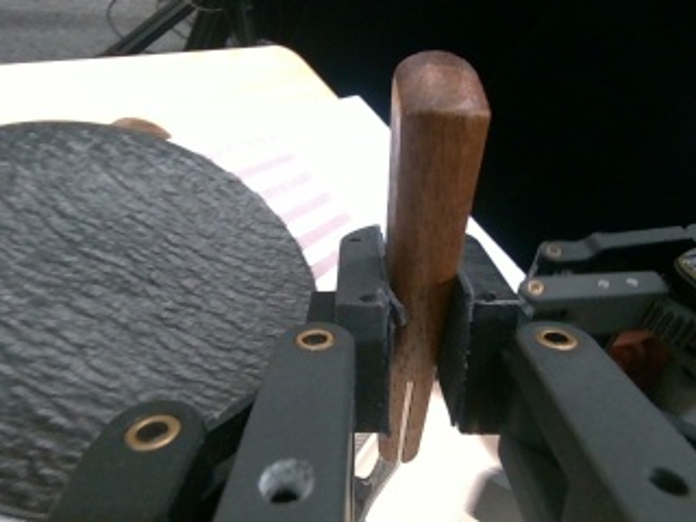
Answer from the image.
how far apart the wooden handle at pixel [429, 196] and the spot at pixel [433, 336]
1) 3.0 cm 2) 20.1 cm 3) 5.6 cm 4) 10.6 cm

1

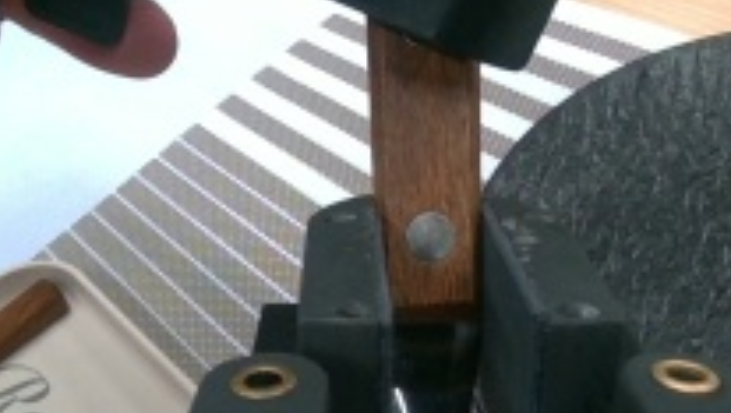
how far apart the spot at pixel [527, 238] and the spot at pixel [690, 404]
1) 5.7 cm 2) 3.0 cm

2

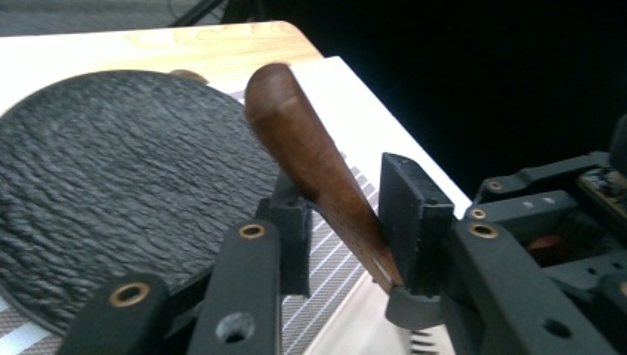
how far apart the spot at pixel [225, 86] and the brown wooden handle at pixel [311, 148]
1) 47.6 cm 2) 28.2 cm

2

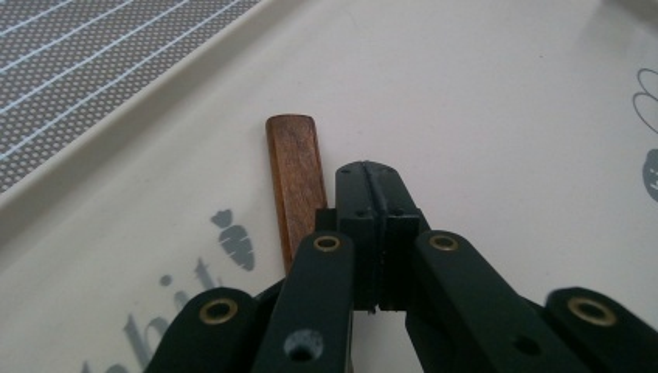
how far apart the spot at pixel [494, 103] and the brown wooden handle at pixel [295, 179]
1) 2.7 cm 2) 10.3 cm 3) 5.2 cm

2

